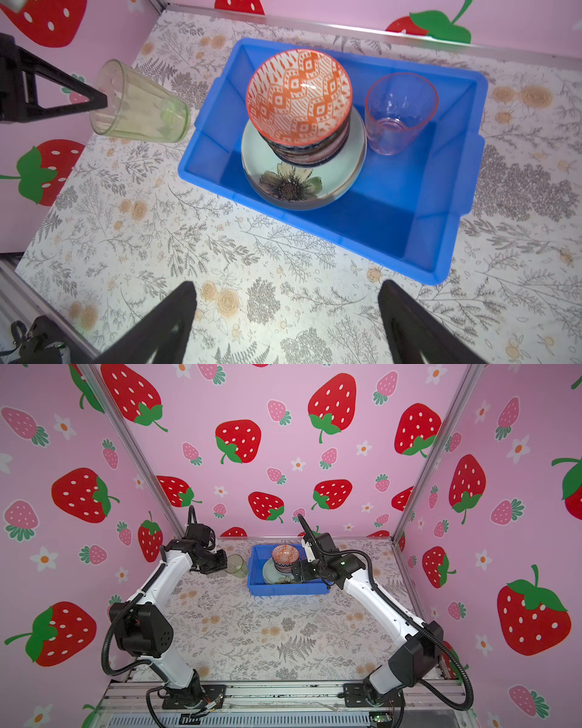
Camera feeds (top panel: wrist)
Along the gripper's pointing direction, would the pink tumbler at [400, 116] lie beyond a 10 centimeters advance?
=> yep
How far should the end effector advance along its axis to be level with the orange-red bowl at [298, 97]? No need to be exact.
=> 23 centimeters
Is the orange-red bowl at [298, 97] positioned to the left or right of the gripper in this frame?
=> right
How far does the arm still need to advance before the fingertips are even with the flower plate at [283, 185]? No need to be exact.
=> 22 centimeters
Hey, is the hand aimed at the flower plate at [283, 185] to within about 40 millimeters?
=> nope
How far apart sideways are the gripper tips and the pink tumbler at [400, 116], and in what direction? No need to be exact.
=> 18 centimeters right
